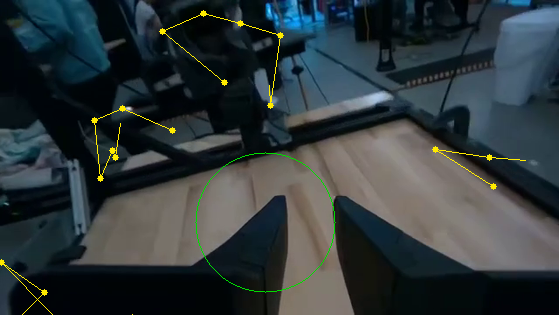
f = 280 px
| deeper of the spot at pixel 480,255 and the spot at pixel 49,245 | spot at pixel 49,245 |
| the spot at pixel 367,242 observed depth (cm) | 7.2 |
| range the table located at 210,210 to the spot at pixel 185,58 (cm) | 29.1 |
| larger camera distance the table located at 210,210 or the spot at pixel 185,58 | table located at 210,210 |
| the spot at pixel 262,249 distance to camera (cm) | 6.5 |
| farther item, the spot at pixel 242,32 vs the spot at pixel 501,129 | spot at pixel 501,129 |
